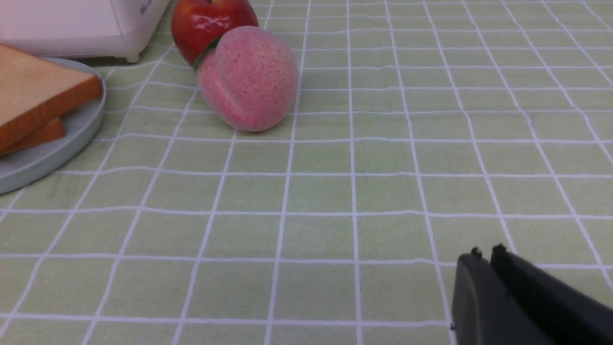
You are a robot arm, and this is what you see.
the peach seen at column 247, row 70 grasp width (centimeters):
7
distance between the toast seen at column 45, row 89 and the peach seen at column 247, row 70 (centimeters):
17
